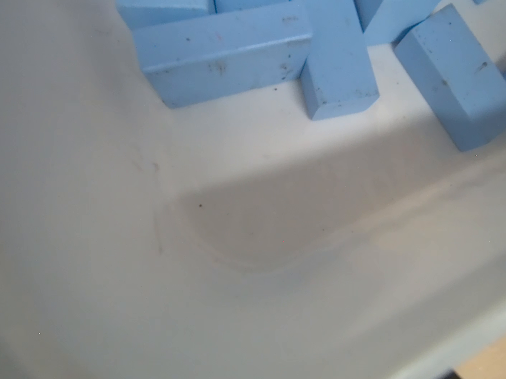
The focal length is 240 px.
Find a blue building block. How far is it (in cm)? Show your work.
Pixel: (475, 104)
Endpoints: (420, 23), (496, 136)
Size in pixels = √((496 − 420)² + (136 − 23)²) = 136 px
Actual size ≈ 6.0 cm
Distance from the camera = focal length × actual size / size in pixels = 240 × 6.0 / 136 = 10.6 cm
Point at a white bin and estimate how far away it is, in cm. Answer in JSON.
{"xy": [228, 251], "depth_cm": 10.1}
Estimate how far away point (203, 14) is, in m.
0.083
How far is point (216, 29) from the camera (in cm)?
8.2
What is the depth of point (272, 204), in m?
0.106
